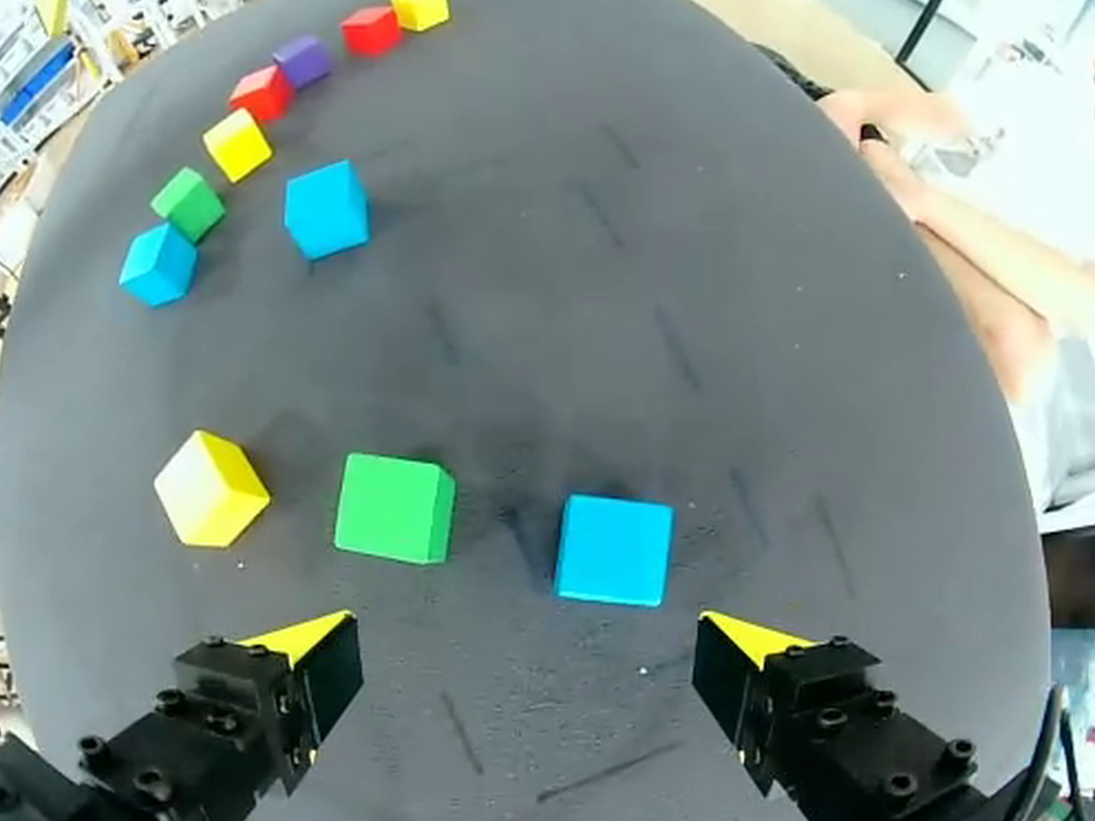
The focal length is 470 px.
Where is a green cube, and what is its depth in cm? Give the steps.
Position in the image: (394, 506)
Edges: (389, 558), (403, 460)
Span in pixels = √((403 - 389)² + (558 - 460)²) = 99 px
True span ≈ 2.9 cm
Distance = focal length × true span / span in pixels = 470 × 2.9 / 99 = 13.8 cm
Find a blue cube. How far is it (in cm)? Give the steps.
Position in the image: (612, 548)
Edges: (609, 604), (620, 499)
Span in pixels = √((620 - 609)² + (604 - 499)²) = 106 px
True span ≈ 3.1 cm
Distance = focal length × true span / span in pixels = 470 × 3.1 / 106 = 13.7 cm
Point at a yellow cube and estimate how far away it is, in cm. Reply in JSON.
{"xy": [208, 488], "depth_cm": 13.0}
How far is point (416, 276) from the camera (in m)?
0.180
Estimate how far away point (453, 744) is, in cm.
14.2
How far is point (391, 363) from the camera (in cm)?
17.2
